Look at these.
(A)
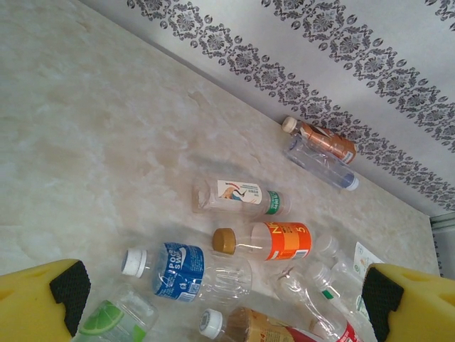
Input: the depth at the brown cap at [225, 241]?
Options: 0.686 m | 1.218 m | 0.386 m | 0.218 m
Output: 0.386 m
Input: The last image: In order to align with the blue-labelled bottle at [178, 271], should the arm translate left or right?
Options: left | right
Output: left
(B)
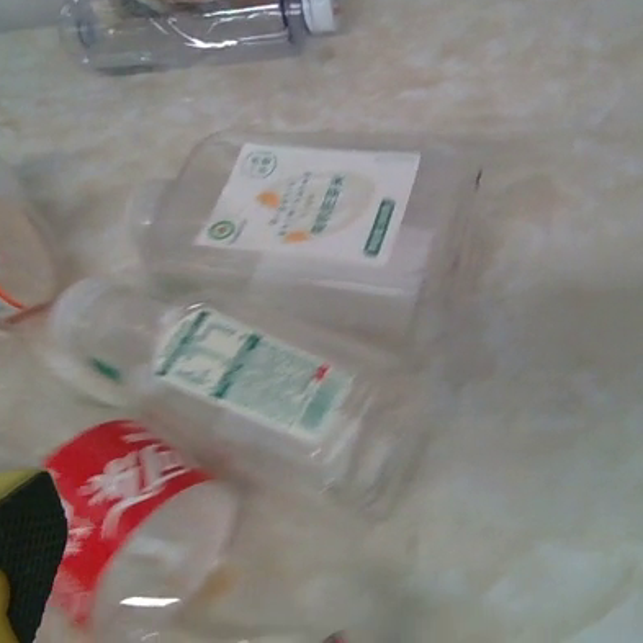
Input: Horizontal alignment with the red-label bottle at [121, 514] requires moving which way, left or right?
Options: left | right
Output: left
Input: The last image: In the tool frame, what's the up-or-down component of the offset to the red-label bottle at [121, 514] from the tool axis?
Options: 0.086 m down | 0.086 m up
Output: 0.086 m down
